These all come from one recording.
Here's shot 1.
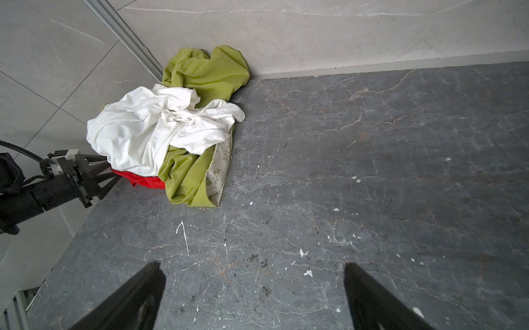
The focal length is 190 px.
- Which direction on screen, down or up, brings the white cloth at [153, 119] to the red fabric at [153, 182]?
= down
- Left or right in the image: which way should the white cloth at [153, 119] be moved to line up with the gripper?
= right
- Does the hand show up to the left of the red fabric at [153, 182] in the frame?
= no
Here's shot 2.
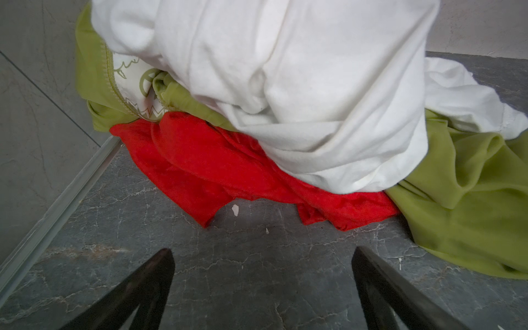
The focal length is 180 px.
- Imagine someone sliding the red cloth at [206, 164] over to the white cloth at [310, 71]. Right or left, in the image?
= right
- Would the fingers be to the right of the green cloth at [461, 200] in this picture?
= no
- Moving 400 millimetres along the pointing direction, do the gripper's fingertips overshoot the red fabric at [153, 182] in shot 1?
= yes
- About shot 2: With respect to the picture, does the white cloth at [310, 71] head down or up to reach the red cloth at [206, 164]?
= down
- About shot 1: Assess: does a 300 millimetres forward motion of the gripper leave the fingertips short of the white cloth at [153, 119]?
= yes
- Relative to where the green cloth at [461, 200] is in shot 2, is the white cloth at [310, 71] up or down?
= up
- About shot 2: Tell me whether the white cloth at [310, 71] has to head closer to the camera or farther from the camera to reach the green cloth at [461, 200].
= farther
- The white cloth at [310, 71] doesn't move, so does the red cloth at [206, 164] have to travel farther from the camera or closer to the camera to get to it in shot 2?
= closer
